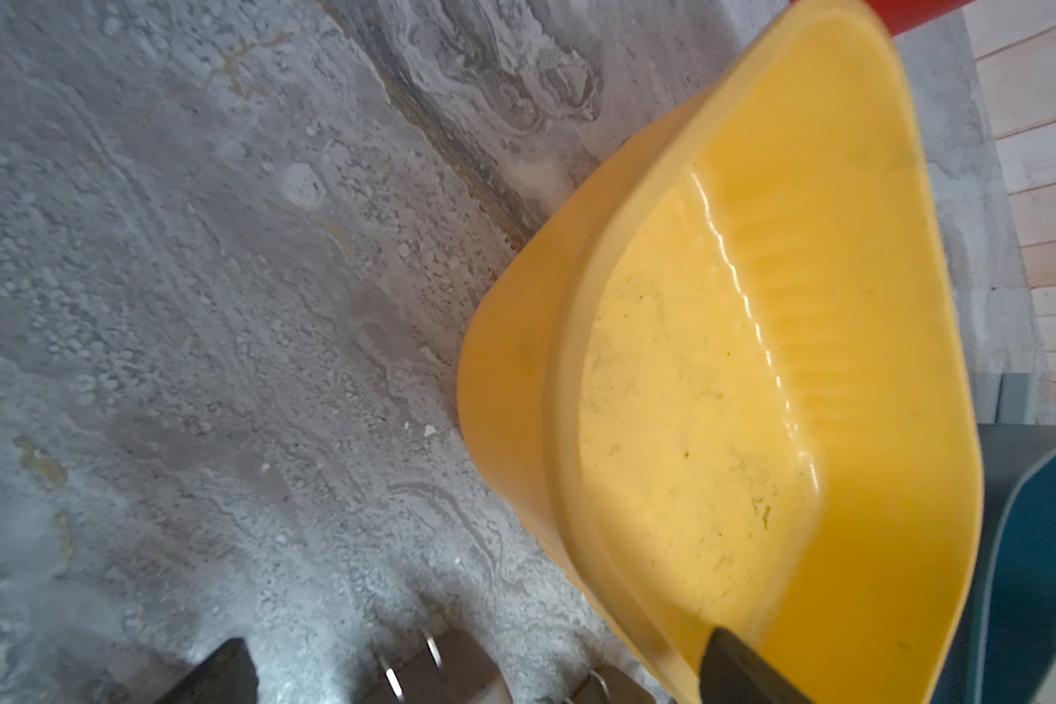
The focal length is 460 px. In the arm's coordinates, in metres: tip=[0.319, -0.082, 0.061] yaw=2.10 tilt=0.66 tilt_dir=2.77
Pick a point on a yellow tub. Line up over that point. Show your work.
Yellow tub: pixel (721, 314)
Spot straight below the gripper: (395, 564)
Gap right in the picture ≈ 0.145 m
Gap up in the picture ≈ 0.073 m
Picture right, in the arm's axes = (cos(yaw), sin(yaw)) = (cos(2.10), sin(2.10)) = (-0.505, 0.863)
Picture up, in the arm's axes = (-sin(yaw), cos(yaw)) = (-0.863, -0.505)
Move = gap right × picture right + gap up × picture up = 0.145 × (-0.505, 0.863) + 0.073 × (-0.863, -0.505) = (-0.136, 0.088) m
Goal = tip + move = (0.319, -0.082) + (-0.136, 0.088) = (0.183, 0.006) m
Length of the move = √((-0.136)² + 0.088²) = 0.162 m
Lined up already (within 0.02 m)? 0.162 ≥ 0.02, so no
